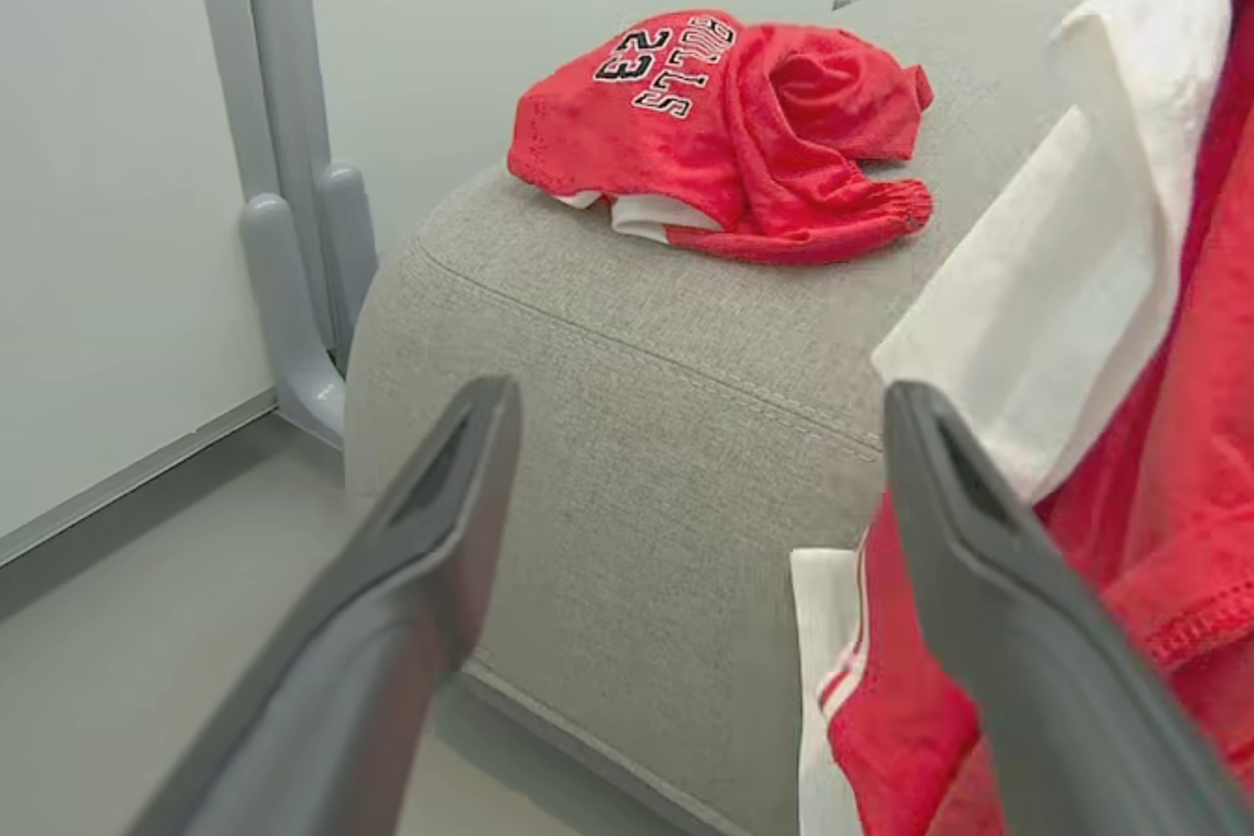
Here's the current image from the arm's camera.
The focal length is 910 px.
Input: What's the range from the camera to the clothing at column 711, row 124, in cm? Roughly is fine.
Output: 40 centimetres
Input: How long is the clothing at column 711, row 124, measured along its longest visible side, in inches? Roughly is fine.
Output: 7 inches
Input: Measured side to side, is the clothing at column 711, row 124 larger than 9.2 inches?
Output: no
